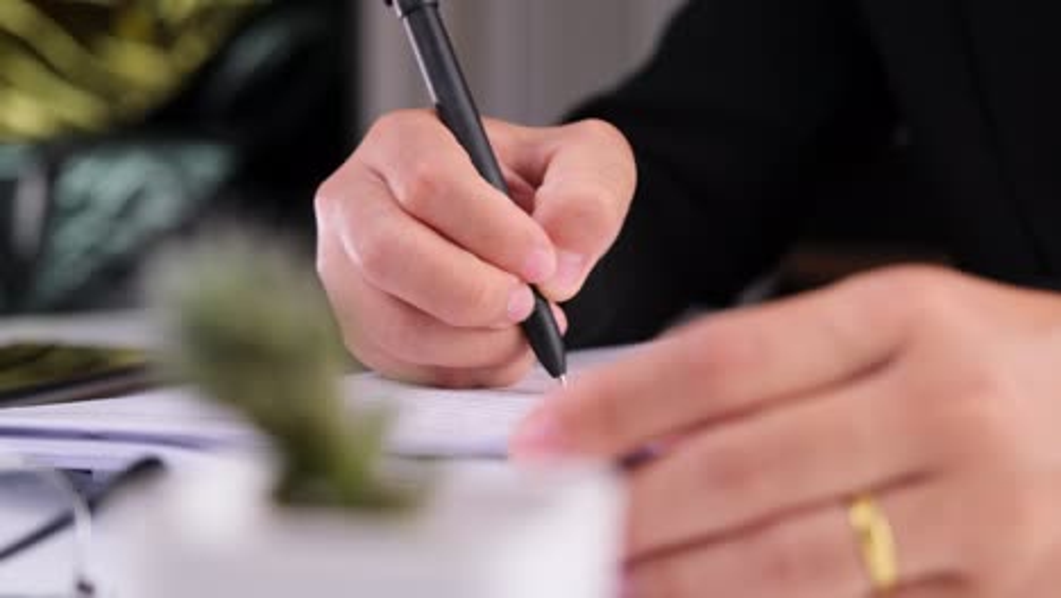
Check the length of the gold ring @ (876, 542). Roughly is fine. ~2 centimeters
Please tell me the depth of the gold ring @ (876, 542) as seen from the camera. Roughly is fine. ~44 centimeters
